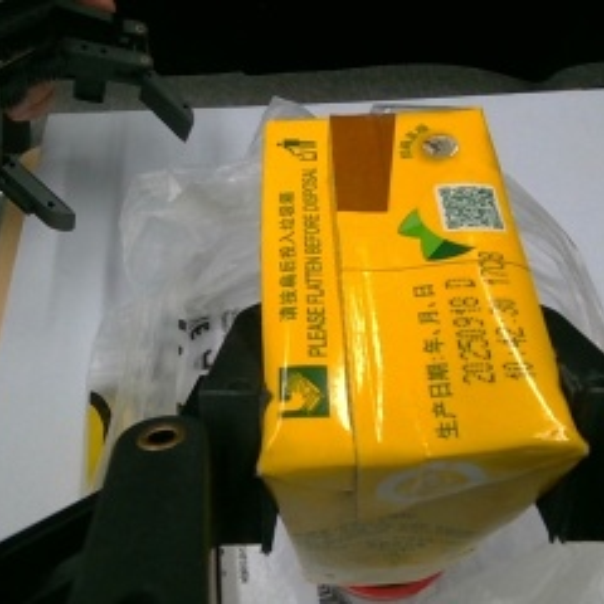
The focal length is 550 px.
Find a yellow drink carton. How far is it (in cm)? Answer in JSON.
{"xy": [424, 439], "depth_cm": 6.7}
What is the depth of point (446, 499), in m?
0.08
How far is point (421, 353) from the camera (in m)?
0.07
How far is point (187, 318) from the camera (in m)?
0.31
